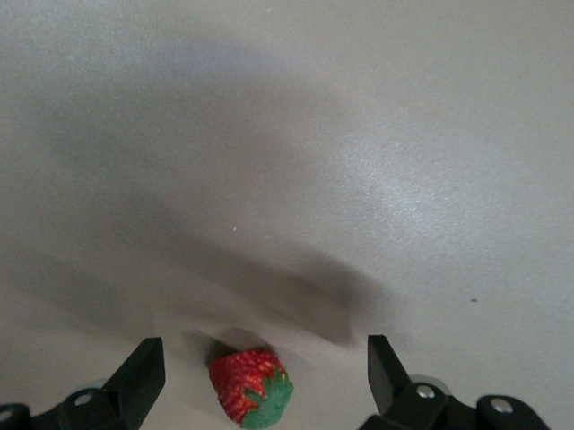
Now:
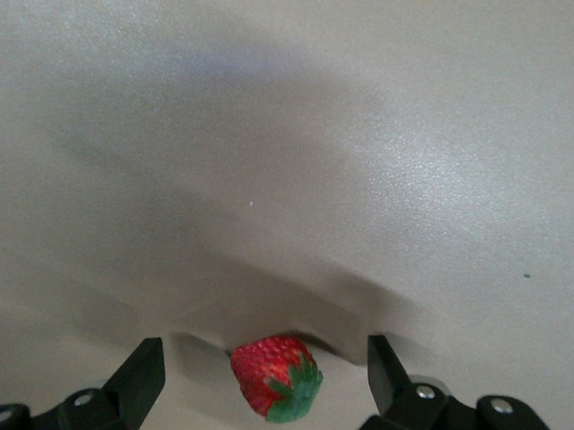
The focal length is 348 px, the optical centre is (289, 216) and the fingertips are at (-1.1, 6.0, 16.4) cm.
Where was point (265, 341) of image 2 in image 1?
[243, 354]
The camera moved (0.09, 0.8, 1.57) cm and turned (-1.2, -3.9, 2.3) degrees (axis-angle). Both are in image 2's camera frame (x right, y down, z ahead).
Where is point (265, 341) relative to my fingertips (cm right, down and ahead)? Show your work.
Same point in image 1: (243, 354)
Lens distortion: small
Without the rotation = (243, 354) rotated by (1.2, 3.9, -2.3) degrees = (273, 346)
Disparity in x = 273 - 265 = 8 px, too small to triangulate
Depth ≈ 14.0 cm
Right of the camera = (x - centre x) · depth / focal length = (265 - 289) · 14.0 / 348 = -1.0 cm
Down from the camera = (y - centre y) · depth / focal length = (341 - 216) · 14.0 / 348 = 5.0 cm
Offset = (right, down, depth) - fingertips = (-1.0, 5.0, 14.0) - (-1.1, 6.0, 16.4) = (0.1, -1.0, -2.4) cm
If I closed now, would that point be between the fingertips? maybe
